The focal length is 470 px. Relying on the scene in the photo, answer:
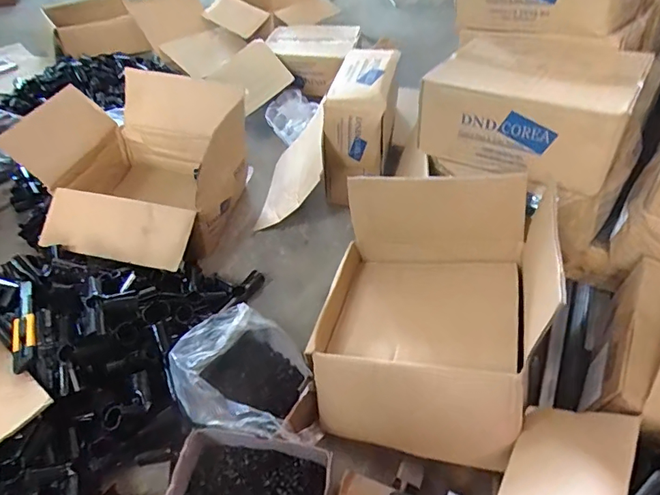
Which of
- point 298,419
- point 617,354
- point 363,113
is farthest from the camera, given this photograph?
point 363,113

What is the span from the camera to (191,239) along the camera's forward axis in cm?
101.8

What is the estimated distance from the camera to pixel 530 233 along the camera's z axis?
0.80 metres

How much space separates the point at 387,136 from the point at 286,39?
0.76 meters

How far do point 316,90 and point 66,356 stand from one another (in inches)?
42.58

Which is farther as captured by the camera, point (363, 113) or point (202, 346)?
point (363, 113)

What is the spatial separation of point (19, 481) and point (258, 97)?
3.613ft

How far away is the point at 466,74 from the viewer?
2.632 ft

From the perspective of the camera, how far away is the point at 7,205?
122.7cm

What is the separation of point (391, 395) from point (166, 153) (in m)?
0.90

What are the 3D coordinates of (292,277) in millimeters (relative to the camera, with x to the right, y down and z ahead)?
(-83, 65, 1021)

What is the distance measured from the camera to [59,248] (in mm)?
971

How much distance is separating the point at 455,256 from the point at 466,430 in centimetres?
32.0

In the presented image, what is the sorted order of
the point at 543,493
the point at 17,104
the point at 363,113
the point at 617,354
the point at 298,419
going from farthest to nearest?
the point at 17,104 > the point at 363,113 > the point at 298,419 > the point at 617,354 > the point at 543,493

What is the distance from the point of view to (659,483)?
506 mm

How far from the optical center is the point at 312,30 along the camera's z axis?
1735 millimetres

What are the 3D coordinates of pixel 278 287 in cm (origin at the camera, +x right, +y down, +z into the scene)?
(-11.1, 8.6, 100.9)

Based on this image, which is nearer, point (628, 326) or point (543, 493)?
point (543, 493)

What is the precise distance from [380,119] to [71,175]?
2.545ft

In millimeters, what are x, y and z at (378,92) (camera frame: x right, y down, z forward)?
(104, -332, 1000)

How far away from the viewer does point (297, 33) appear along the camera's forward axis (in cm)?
168.4

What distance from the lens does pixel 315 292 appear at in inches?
39.56
